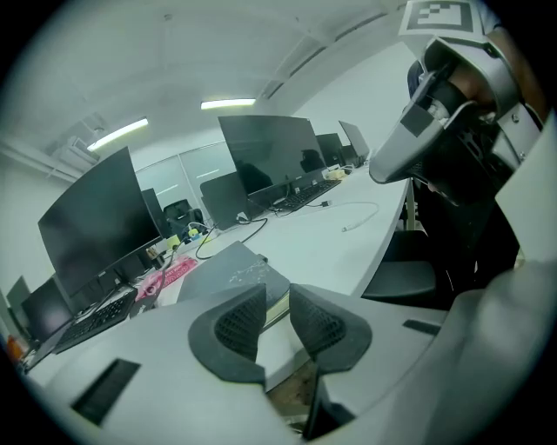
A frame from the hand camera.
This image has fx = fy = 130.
Q: How far away from the viewer does the surface at [345, 216] sit?
A: 0.26 m
Q: Of the surface at [180, 208] and the surface at [330, 111], which lies nearer to the camera?
A: the surface at [180, 208]
Q: Give me the range from the camera to the surface at [303, 242].
A: 0.23 m
Q: How far is the surface at [195, 168] from where the picture was taken?
A: 2.71 m
Q: Is the surface at [181, 154] or is the surface at [303, 163] the farther one from the camera?
A: the surface at [181, 154]
Q: Please estimate how far the surface at [345, 216] lies from the surface at [181, 154].
A: 3.66 m
Q: How far is the surface at [330, 111] from the surface at [303, 242]?
A: 3.60 m
